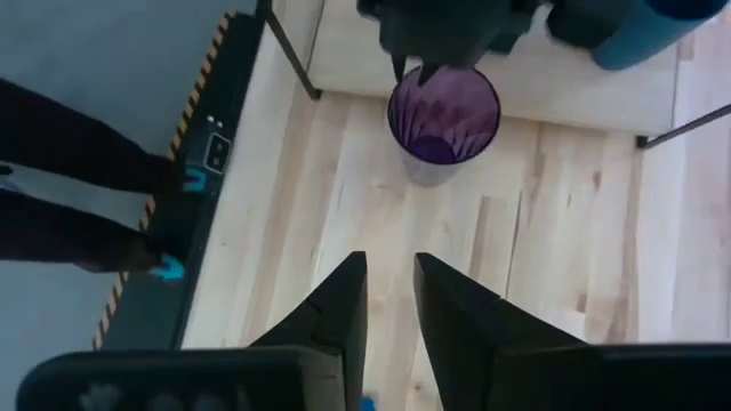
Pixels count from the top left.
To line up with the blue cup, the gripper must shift right.
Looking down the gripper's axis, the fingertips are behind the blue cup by 25.5 centimeters.
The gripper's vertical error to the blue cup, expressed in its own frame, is 9.2 centimeters up.
